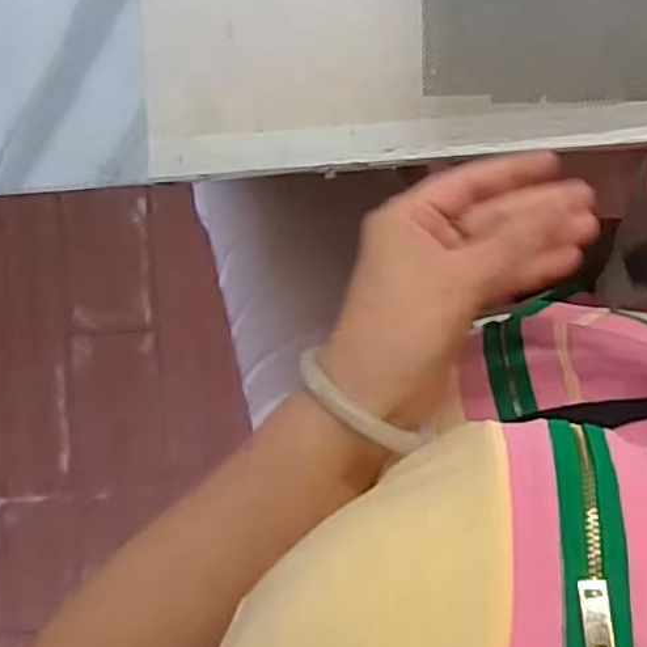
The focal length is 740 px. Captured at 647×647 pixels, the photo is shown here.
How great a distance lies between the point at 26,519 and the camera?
1.401 metres

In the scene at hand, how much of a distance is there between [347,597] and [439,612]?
0.093ft

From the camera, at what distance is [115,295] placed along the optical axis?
4.271ft

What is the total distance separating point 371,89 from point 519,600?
23.7 cm

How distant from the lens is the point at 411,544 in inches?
10.25

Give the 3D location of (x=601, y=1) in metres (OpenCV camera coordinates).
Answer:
(0.136, -0.158, 0.325)

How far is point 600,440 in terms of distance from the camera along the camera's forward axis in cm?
26.8

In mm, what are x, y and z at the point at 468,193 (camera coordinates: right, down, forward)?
(69, -62, 344)

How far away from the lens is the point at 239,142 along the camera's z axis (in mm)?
391

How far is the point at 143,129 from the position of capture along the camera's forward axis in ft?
1.325

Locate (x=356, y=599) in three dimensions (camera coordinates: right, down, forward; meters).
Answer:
(0.013, 0.080, 0.252)

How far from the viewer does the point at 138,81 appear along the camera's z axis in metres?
0.399

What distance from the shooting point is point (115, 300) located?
4.276 feet

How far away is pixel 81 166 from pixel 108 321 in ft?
2.845

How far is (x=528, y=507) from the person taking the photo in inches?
10.08
